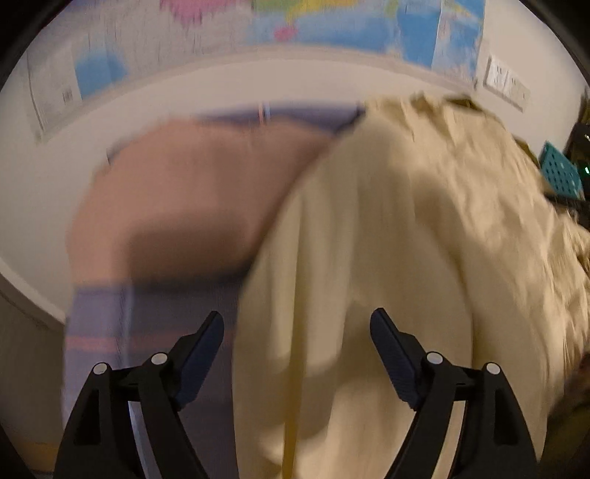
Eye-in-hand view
distance from the surface at (230, 303) to the surface at (236, 198) is roughly 7.9 centimetres
distance from the surface at (384, 404) to the surface at (199, 355) is roughly 10.6 centimetres
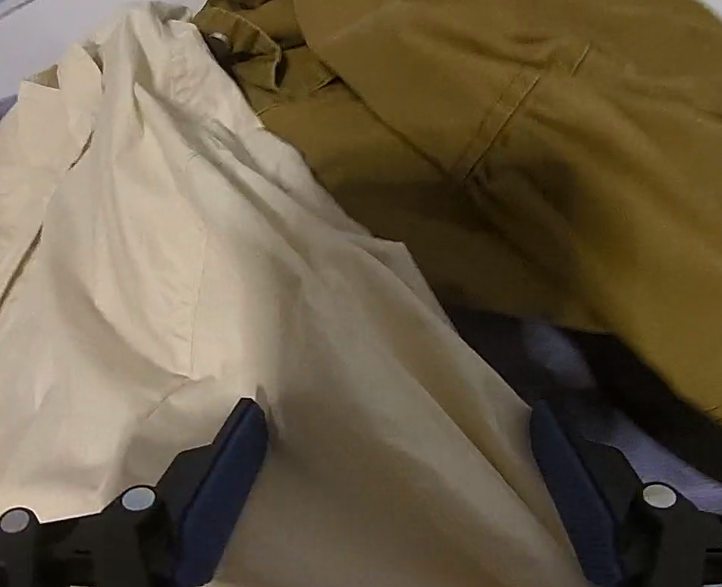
distance from the surface at (142, 514) to the surface at (44, 10) is roughly 55.2 centimetres
distance from the surface at (422, 333) to the surface at (447, 366) is roughly 1.1 centimetres
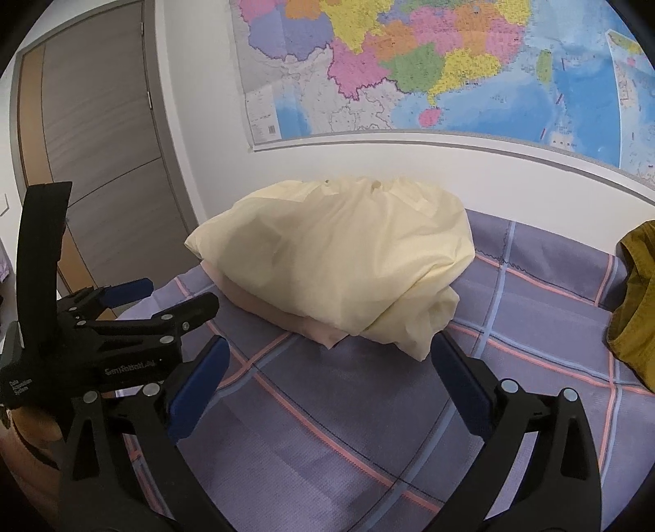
distance from the surface at (180, 129) to the surface at (343, 308) is roughly 127.6 centimetres
distance from the surface at (237, 189) to the surface at (502, 235) is roughly 79.0 centimetres
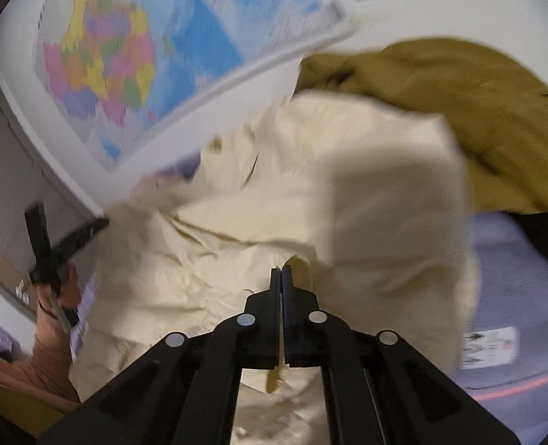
distance from the surface at (334, 40) to the surface at (338, 65) is roughly 10.5 centimetres
distance from the surface at (95, 192) to the surface at (293, 84) is roughly 121.6 centimetres
